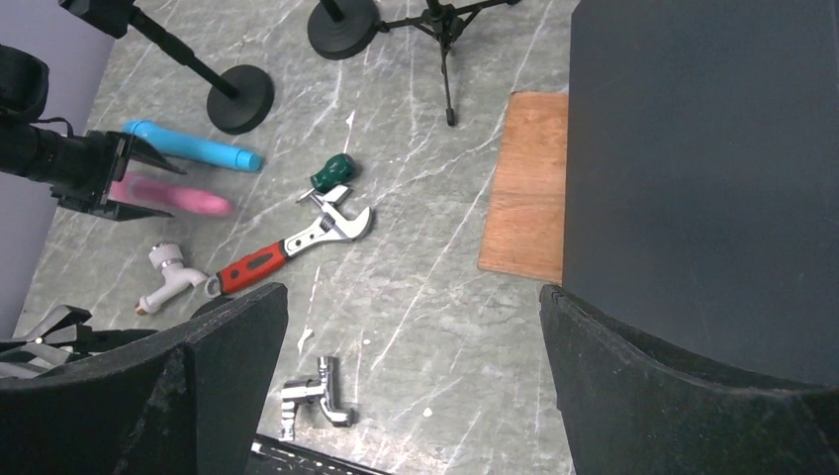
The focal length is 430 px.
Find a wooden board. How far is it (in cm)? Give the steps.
Location: (525, 218)
Edge pixels: (519, 276), (533, 92)
Size in pixels = sqrt((533 - 519)**2 + (276 - 92)**2) = 185 px
True size ~ 22.1 cm
Depth = focal length * true size / size in pixels = 430 * 22.1 / 185 = 51.4 cm
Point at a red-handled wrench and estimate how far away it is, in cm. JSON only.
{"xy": [333, 228], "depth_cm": 54.1}
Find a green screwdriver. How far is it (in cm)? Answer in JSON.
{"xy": [336, 173], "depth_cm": 54.3}
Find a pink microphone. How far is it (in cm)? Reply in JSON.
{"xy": [138, 188], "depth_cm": 57.4}
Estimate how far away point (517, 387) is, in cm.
45.5
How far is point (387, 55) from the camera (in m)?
0.596
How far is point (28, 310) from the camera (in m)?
0.669
